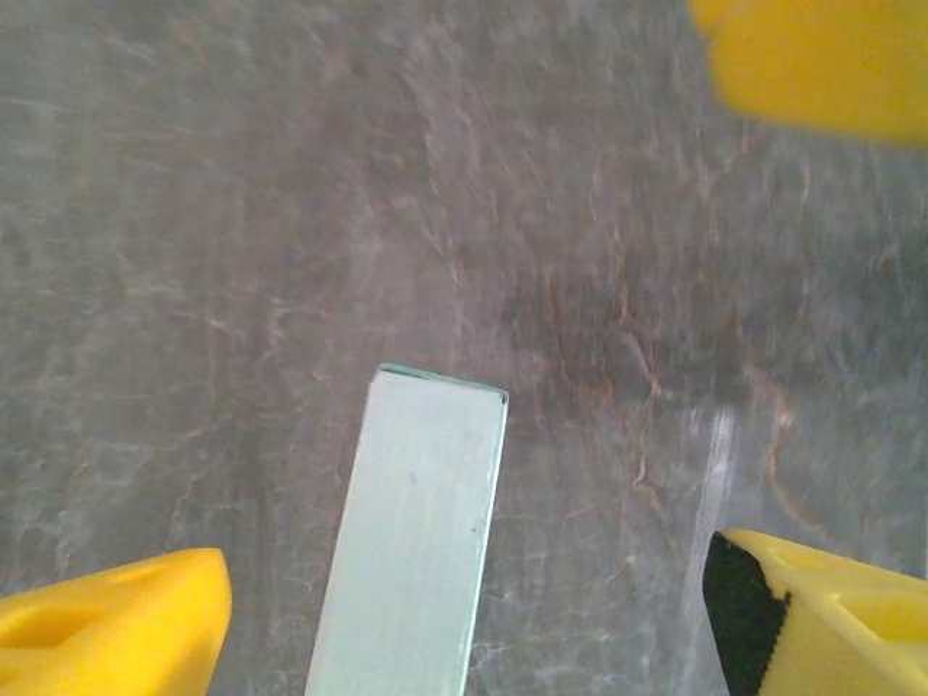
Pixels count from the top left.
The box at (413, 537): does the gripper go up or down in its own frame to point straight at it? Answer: down
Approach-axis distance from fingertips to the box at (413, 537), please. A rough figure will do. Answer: 0.05 m
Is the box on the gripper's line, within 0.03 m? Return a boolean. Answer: false
